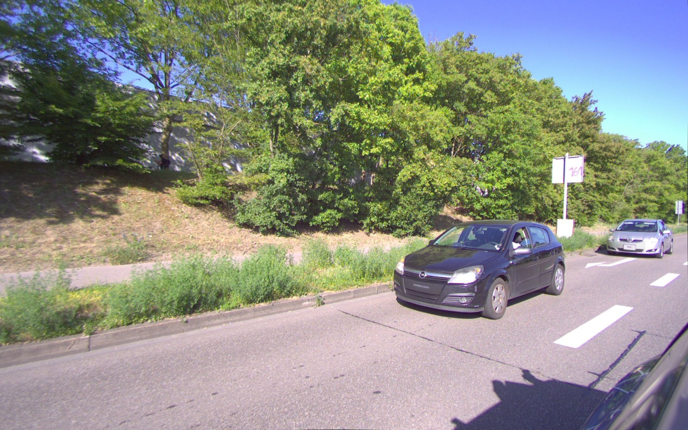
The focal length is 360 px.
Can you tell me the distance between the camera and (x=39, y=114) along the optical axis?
10.4m

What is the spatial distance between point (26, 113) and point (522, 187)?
79.3 ft

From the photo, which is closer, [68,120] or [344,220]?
[68,120]

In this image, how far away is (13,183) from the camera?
31.4 feet

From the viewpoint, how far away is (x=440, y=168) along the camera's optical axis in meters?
15.9

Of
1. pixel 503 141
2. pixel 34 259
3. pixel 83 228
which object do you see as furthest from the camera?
pixel 503 141

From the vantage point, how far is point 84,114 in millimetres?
9725

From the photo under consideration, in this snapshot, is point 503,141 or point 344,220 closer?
point 344,220

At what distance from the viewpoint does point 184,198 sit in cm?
1142

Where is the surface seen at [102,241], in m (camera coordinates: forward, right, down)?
(8.04, -5.36, 0.67)

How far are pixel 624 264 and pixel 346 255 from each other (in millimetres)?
9587

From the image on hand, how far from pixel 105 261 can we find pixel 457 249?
285 inches

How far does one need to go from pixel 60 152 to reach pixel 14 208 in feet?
13.2

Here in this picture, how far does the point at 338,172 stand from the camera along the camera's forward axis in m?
12.2

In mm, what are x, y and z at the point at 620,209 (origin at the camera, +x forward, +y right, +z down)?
(40875, 32335, -197)

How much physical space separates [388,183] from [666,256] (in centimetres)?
1118

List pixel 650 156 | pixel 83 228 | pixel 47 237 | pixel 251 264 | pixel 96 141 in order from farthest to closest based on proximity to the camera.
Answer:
pixel 650 156 → pixel 96 141 → pixel 83 228 → pixel 47 237 → pixel 251 264

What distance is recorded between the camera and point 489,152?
66.8ft

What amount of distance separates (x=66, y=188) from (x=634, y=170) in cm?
5155

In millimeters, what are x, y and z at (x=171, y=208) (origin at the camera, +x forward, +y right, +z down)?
(11004, -5197, -83)

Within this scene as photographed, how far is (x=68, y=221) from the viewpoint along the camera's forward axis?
8.86 meters

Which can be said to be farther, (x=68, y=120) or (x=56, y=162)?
(x=56, y=162)

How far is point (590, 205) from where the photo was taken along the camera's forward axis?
31.0m
